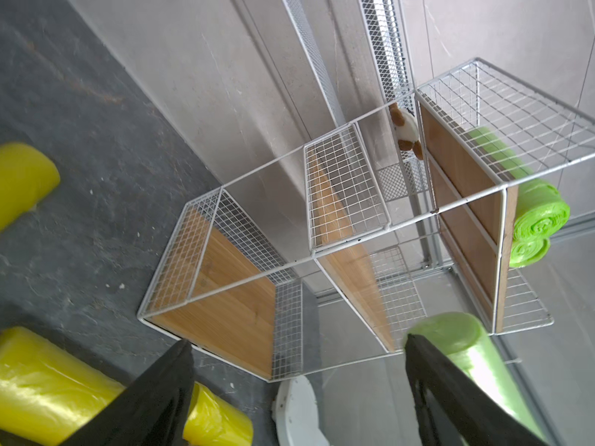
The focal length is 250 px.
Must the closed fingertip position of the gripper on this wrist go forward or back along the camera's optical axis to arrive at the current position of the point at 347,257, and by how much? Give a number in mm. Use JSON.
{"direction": "forward", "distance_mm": 241}

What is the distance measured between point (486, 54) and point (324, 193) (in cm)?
39.5

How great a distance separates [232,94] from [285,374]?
1.707 feet

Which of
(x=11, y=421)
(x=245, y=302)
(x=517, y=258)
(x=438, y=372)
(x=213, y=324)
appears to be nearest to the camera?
(x=438, y=372)

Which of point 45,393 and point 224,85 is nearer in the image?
point 45,393

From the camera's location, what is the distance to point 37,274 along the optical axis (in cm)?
24.2

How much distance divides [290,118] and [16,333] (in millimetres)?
463

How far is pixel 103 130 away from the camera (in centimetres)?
34.9

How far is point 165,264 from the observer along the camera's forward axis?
365 mm

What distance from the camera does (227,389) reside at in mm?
409

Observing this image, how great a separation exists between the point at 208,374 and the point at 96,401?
18.7 cm

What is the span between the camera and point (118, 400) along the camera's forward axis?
7.0 centimetres

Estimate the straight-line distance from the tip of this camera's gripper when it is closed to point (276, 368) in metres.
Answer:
0.48

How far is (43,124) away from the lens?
0.28 meters

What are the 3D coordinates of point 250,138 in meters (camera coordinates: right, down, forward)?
(-0.100, -0.172, 0.533)

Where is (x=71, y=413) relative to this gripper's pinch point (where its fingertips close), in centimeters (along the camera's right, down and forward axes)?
(-17.6, 9.1, 10.4)

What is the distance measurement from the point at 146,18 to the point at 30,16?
14.6 cm

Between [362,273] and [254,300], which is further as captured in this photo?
[254,300]

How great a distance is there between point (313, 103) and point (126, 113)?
12.71 inches

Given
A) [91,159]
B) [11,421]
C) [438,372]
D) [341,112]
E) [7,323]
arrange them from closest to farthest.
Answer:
1. [438,372]
2. [11,421]
3. [7,323]
4. [91,159]
5. [341,112]

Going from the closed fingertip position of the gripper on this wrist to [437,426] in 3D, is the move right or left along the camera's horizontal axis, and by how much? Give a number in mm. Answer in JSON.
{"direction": "right", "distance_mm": 42}

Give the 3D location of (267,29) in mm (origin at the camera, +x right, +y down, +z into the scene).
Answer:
(-51, -304, 407)

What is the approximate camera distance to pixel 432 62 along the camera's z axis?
43.6 cm

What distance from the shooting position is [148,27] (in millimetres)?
404

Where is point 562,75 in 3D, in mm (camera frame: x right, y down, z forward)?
(491, -256, 444)

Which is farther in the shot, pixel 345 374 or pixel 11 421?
pixel 345 374

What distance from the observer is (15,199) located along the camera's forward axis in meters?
0.21
